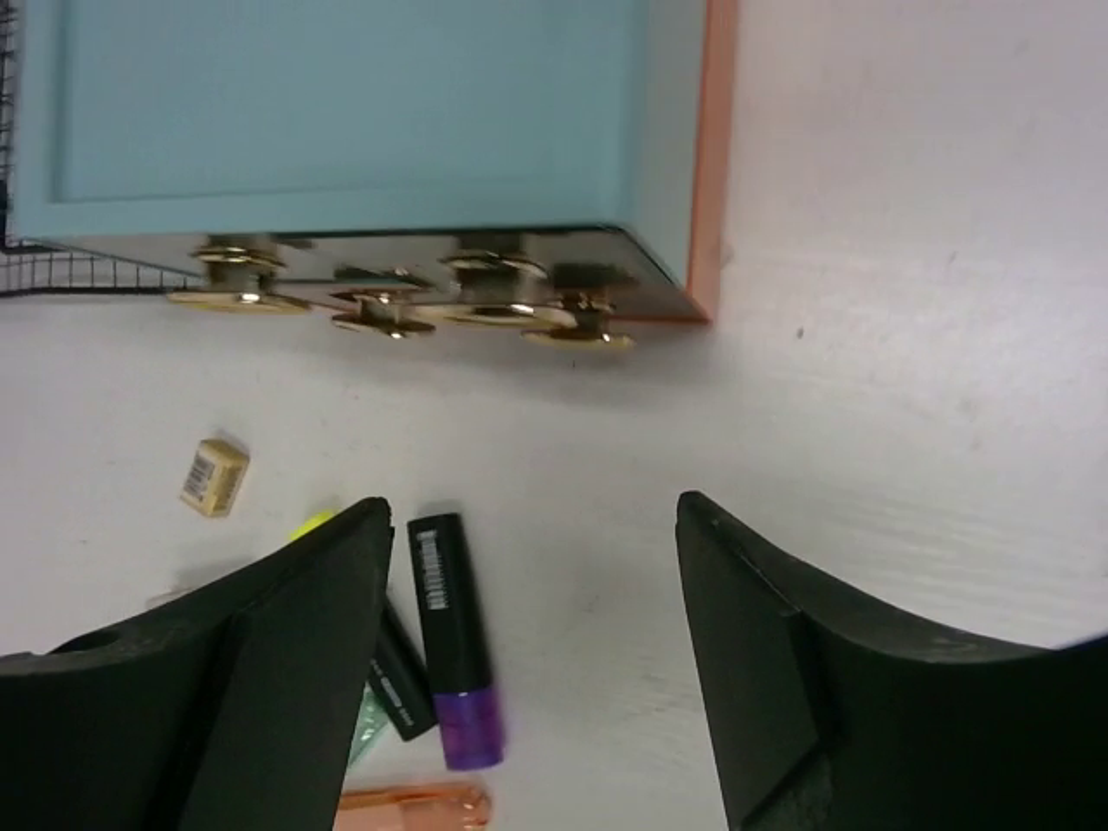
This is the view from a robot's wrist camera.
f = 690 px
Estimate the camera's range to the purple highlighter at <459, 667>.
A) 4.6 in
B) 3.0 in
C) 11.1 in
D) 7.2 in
C)
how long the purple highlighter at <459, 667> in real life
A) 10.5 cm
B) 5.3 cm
A)
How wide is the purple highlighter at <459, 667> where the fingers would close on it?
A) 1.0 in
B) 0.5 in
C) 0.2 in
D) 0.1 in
A)
